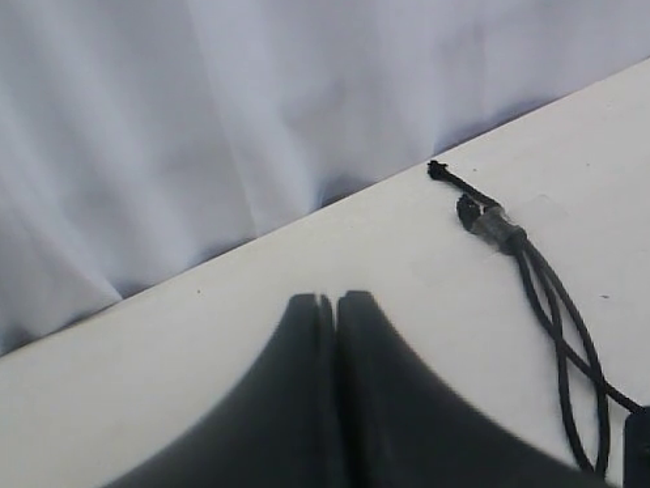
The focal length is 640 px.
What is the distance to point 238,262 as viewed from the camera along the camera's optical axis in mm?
583

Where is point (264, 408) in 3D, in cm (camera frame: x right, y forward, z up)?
(-0.7, 7.8, -1.9)

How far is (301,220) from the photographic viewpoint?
606mm

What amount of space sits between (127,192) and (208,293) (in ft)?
0.37

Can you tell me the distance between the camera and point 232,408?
3.12 inches

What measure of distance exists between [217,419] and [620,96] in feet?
2.21

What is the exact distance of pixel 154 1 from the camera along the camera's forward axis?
0.42 meters

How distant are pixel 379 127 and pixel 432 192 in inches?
3.10

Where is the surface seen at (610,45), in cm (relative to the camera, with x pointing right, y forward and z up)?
(29.2, 64.9, 20.4)

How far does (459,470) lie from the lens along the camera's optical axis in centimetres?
6.4

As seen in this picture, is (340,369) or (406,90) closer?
(340,369)

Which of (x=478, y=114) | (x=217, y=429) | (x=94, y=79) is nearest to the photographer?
(x=217, y=429)

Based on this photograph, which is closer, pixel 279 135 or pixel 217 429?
pixel 217 429

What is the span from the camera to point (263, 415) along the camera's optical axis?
0.252ft

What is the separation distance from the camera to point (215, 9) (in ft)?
1.44

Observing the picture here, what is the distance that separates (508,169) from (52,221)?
397 mm

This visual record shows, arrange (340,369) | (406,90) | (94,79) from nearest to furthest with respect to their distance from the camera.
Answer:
(340,369) → (94,79) → (406,90)

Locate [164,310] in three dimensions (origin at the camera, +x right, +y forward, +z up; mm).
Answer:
(-138, 560, -57)

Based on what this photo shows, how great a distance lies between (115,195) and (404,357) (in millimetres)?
454

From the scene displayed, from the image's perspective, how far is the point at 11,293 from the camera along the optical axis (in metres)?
0.51

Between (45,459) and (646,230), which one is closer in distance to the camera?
(45,459)

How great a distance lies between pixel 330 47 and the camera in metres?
0.51

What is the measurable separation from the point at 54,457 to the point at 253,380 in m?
0.46
